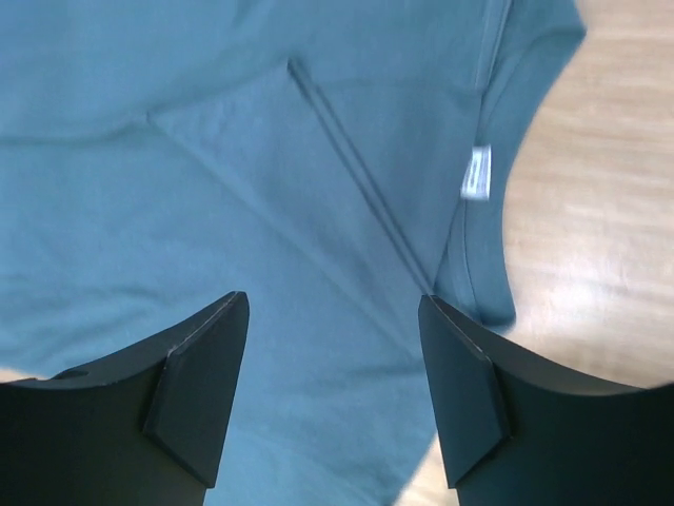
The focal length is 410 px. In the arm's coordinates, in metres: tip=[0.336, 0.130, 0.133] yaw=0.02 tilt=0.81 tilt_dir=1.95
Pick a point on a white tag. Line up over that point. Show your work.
White tag: at (476, 185)
Spot straight below the gripper: (399, 259)
Error right in the image ≈ 0.045 m
Error up in the image ≈ 0.046 m
Image right, in the arm's axes = (cos(yaw), sin(yaw)) = (cos(0.02), sin(0.02)) = (1.000, 0.020)
Image up, in the arm's axes = (-sin(yaw), cos(yaw)) = (-0.020, 1.000)
Move = error right * image right + error up * image up = 0.045 * (1.000, 0.020) + 0.046 * (-0.020, 1.000) = (0.044, 0.047) m
New position = tip + move = (0.336, 0.130) + (0.044, 0.047) = (0.380, 0.177) m
Distance to move = sqrt(0.044^2 + 0.047^2) = 0.064 m
Lined up already (within 0.02 m)? 0.064 >= 0.02, so no
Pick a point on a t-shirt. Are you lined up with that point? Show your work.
T-shirt: at (272, 150)
Spot straight below the gripper: (399, 259)
Error right in the image ≈ -0.086 m
Error up in the image ≈ 0.070 m
Image right, in the arm's axes = (cos(yaw), sin(yaw)) = (cos(0.02), sin(0.02)) = (1.000, 0.020)
Image up, in the arm's axes = (-sin(yaw), cos(yaw)) = (-0.020, 1.000)
Move = error right * image right + error up * image up = -0.086 * (1.000, 0.020) + 0.070 * (-0.020, 1.000) = (-0.087, 0.068) m
New position = tip + move = (0.336, 0.130) + (-0.087, 0.068) = (0.249, 0.198) m
Distance to move = sqrt((-0.087)^2 + 0.068^2) = 0.110 m
Lined up (within 0.02 m)? 0.110 >= 0.02, so no
